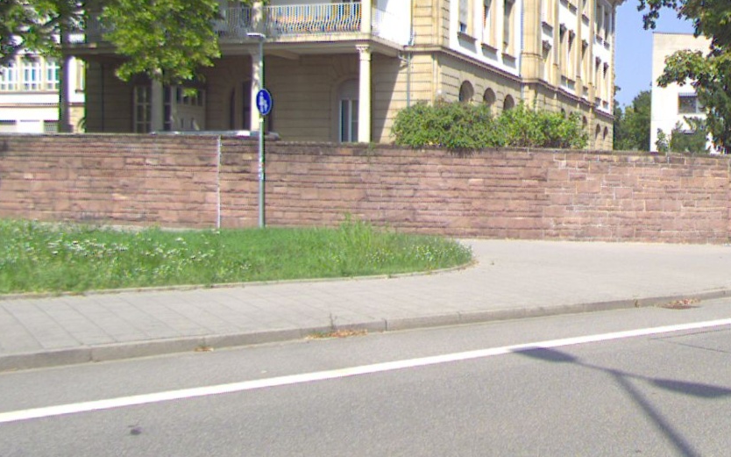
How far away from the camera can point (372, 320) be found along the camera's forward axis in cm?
969

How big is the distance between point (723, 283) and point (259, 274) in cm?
695

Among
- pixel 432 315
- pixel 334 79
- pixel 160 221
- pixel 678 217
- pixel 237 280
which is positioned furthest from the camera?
pixel 334 79

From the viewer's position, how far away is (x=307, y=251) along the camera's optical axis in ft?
47.3

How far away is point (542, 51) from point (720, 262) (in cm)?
3147

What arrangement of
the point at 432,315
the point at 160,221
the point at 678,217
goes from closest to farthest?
the point at 432,315, the point at 160,221, the point at 678,217

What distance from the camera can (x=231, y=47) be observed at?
111 ft

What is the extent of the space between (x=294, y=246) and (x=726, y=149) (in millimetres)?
14094

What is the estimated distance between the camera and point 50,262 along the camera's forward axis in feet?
37.5

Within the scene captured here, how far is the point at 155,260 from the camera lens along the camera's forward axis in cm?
1269

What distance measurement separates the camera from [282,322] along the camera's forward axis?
9.45 m

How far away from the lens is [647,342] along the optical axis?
8406mm

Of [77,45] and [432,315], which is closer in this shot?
[432,315]

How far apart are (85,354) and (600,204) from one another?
1541 centimetres

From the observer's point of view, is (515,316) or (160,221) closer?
(515,316)

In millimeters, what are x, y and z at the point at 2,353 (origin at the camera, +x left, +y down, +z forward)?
(3005, 1004, 8094)

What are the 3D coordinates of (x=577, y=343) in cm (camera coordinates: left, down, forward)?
(-211, 111, 851)

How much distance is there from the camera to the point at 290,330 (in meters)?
9.23

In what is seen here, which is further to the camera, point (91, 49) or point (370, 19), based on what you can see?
point (91, 49)

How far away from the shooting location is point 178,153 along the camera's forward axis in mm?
22818

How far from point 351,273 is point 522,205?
933 centimetres

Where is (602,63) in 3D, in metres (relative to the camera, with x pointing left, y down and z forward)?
(-17.48, -11.75, 62.29)

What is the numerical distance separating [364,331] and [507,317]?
1932 millimetres
